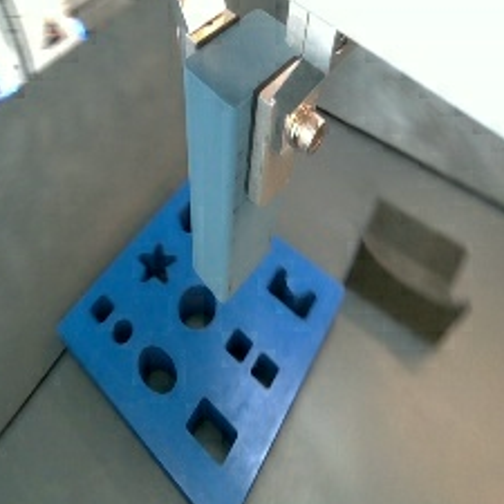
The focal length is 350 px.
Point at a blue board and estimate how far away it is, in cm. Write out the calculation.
Location: (196, 341)
Opposite edges: (104, 275), (288, 410)
Size in the image = √((288 − 104)² + (410 − 275)²) = 228 px
Real size ≈ 22.9 cm
Depth = focal length × real size / size in the image = 350 × 22.9 / 228 = 35.2 cm
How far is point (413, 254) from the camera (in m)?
0.468
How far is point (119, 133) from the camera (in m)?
0.464
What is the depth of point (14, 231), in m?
0.379
